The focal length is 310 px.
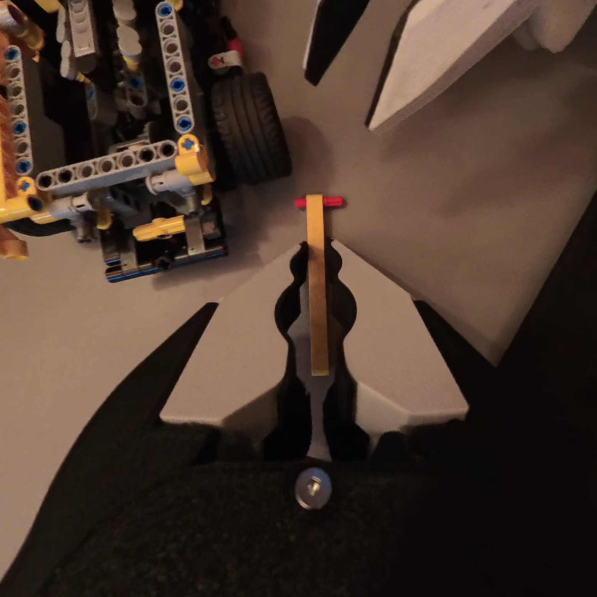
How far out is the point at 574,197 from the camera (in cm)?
13.4

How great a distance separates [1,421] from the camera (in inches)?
7.13

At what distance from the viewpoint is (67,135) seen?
0.138 metres

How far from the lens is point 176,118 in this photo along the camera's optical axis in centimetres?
11.2

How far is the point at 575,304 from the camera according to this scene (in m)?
0.123

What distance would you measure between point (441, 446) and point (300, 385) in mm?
97

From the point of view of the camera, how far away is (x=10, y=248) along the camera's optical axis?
134 millimetres

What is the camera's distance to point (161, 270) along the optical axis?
0.474ft

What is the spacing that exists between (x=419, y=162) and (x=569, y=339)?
10.2 cm

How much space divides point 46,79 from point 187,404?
0.516ft

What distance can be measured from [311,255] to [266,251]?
26 millimetres

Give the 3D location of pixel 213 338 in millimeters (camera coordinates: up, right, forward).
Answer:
(-10, -22, 85)

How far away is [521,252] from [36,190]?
0.671ft

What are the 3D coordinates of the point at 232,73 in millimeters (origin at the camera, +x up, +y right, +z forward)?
(109, -31, 143)

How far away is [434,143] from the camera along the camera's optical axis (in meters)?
0.144

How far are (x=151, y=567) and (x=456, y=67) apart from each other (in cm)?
11.5

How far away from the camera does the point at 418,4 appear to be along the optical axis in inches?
2.58

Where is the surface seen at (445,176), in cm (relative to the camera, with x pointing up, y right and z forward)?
(6.1, 7.4, 14.4)
